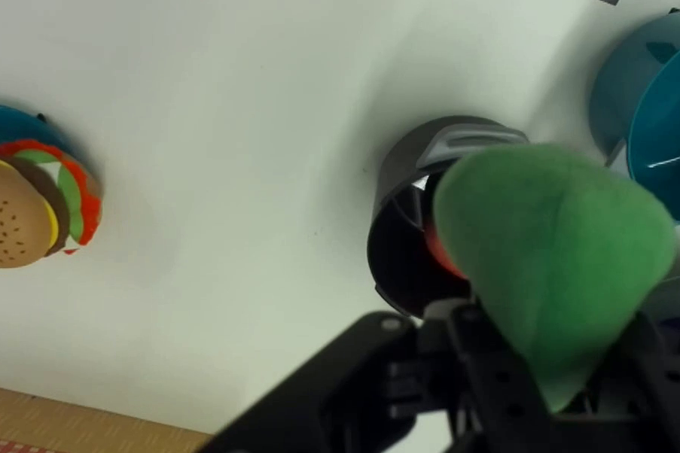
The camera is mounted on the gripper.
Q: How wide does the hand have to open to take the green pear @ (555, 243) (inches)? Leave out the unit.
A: 1.9
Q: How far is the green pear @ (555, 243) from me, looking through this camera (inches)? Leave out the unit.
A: 4.7
